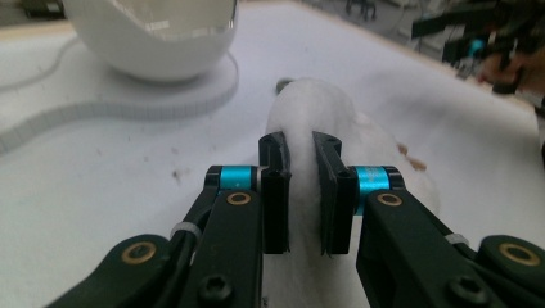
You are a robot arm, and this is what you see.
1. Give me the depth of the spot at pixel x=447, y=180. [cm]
26.4 cm
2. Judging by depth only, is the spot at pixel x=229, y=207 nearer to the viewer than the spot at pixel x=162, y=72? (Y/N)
Y
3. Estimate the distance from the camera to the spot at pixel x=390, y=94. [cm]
37.5 cm
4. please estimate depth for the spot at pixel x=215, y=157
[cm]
22.0 cm
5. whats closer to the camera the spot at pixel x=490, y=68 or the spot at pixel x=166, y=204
The spot at pixel x=166, y=204
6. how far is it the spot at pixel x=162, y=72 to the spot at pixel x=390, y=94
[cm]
28.8 cm
